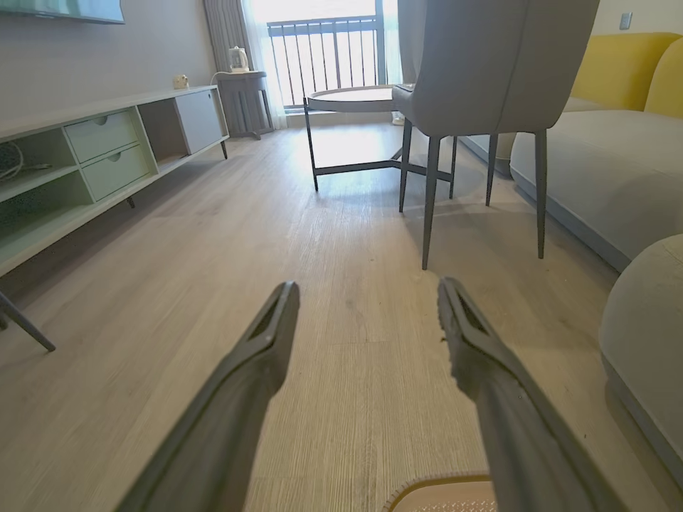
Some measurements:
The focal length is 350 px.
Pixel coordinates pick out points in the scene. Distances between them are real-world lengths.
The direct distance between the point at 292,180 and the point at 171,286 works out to 105.2 cm.
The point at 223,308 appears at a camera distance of 104.1 cm.
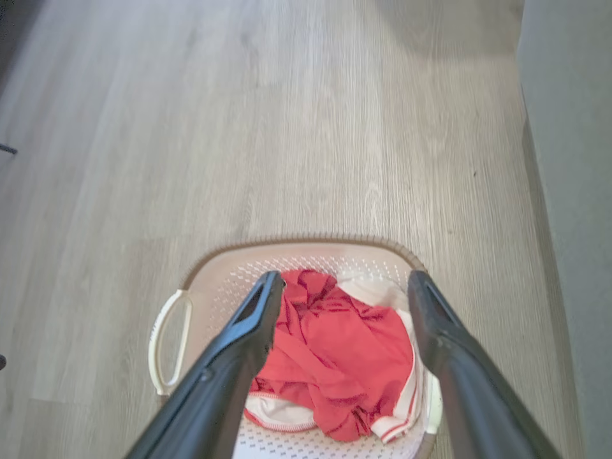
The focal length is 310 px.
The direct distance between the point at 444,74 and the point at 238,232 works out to 44.3 cm.
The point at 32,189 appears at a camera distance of 90.8 cm.
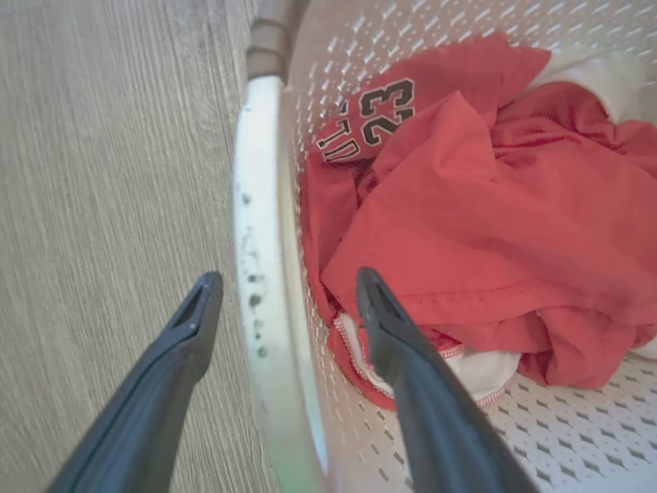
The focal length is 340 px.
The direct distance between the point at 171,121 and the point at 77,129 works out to 7.1 cm.
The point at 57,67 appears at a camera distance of 22.8 cm.
